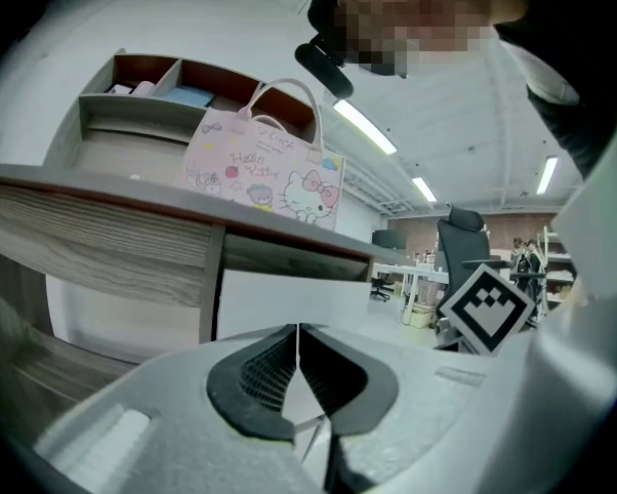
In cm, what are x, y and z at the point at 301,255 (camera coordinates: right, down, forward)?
(-0.8, 1.0, 17.5)

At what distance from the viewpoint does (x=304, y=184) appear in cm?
33.5

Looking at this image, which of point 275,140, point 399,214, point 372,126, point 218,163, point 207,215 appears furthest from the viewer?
point 399,214

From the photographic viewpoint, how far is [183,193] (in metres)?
0.069

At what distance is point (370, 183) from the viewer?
390.0 cm

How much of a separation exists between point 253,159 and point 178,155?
0.354 metres

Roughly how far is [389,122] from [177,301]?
3.127 m

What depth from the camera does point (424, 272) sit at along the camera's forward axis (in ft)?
5.763

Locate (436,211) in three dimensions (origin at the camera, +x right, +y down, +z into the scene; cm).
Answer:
(414.8, -116.0, 416.6)

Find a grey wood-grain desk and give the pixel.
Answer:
(99,245)

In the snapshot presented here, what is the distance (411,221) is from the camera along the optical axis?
15.787 feet

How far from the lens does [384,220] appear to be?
5422 mm

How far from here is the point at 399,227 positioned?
5.175 m

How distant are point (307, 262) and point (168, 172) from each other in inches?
21.62

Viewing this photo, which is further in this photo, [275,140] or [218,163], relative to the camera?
[275,140]

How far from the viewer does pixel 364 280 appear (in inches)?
9.37

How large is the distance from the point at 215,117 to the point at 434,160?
389.1cm

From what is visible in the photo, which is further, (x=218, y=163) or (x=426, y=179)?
(x=426, y=179)
